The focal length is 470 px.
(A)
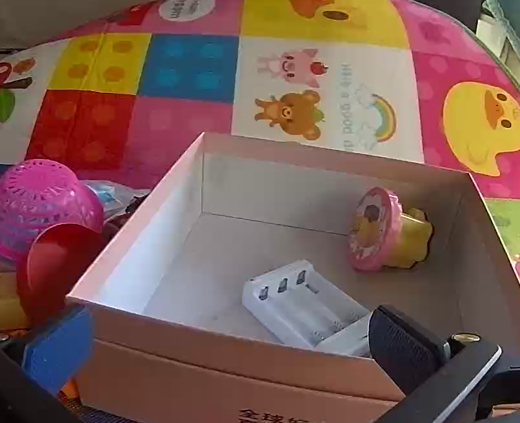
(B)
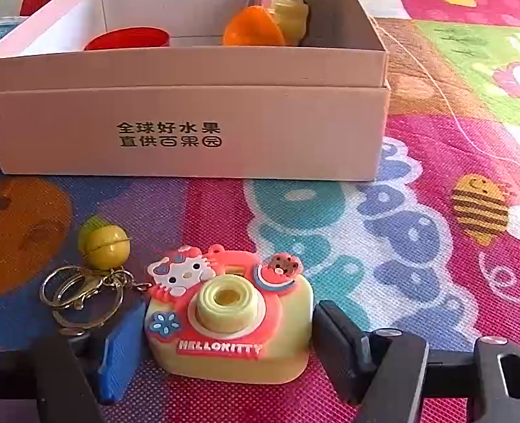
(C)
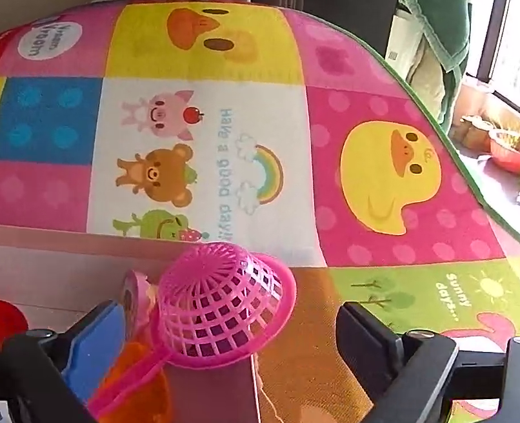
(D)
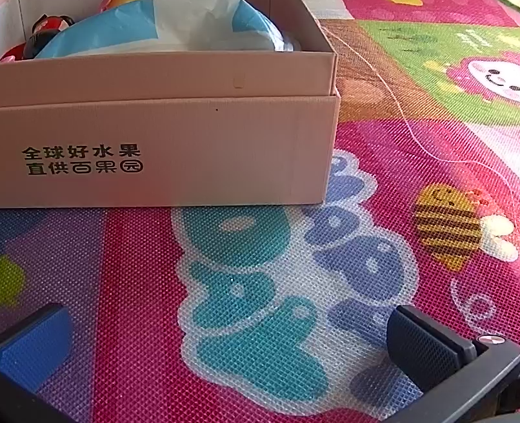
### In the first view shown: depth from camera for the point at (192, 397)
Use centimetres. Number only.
18.3

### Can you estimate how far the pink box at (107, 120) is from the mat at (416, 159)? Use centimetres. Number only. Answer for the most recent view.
15.6

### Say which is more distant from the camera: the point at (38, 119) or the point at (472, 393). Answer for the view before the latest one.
point at (38, 119)

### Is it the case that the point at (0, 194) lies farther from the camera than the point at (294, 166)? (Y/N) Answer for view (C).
N

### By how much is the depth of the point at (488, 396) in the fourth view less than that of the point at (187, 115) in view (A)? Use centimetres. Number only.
40.0

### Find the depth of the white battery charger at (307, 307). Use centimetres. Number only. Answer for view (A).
27.9

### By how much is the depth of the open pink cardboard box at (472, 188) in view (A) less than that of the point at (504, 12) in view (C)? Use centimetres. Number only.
235.3

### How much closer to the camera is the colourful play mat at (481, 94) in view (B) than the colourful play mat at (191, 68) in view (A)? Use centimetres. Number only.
17.0

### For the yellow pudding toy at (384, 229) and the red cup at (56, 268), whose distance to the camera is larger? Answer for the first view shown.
yellow pudding toy

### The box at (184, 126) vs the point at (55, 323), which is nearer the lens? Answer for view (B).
point at (55, 323)

